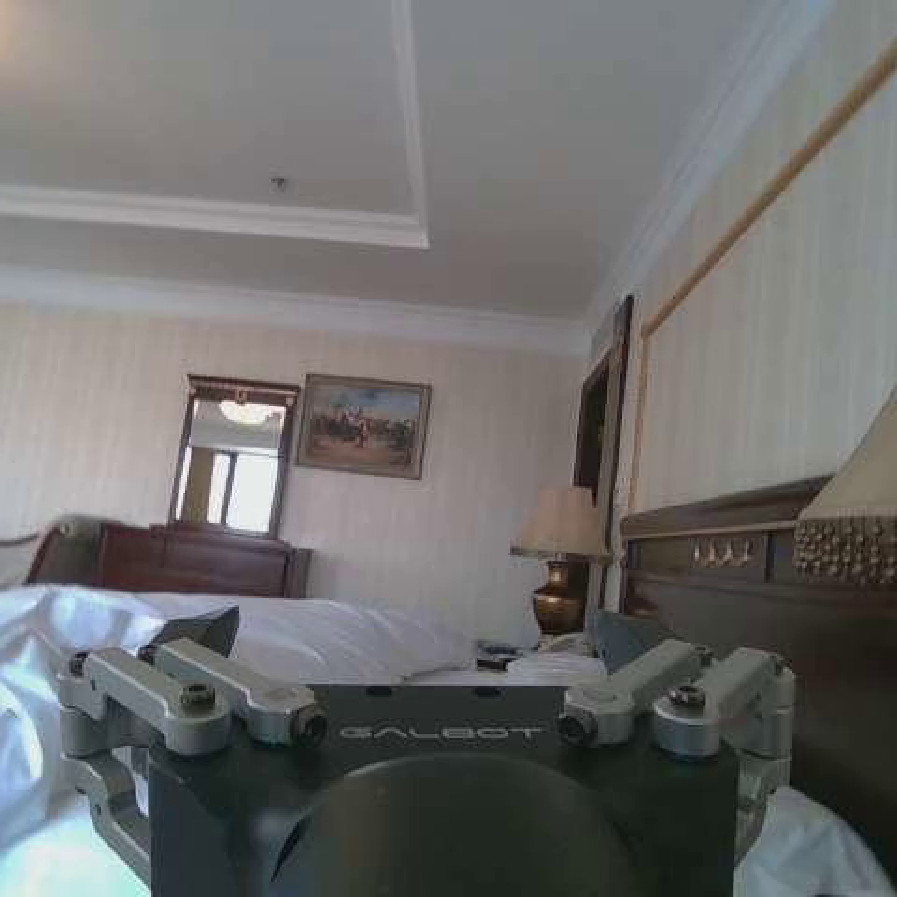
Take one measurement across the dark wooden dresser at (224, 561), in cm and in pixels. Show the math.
Real span ≈ 114.7 cm
Edges: (99, 556), (307, 565)
Apparent span = √((307 - 99)² + (565 - 556)²) = 208 px
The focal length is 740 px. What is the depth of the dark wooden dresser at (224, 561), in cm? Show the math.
Distance = focal length × real span / apparent span = 740 × 114.7 / 208 = 408.1 cm
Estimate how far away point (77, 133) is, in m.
3.134
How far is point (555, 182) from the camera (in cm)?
288.4
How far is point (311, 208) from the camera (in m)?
3.590
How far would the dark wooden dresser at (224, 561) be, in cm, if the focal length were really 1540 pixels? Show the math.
Distance = focal length × real span / apparent span = 1540 × 114.7 / 208 = 849.2 cm
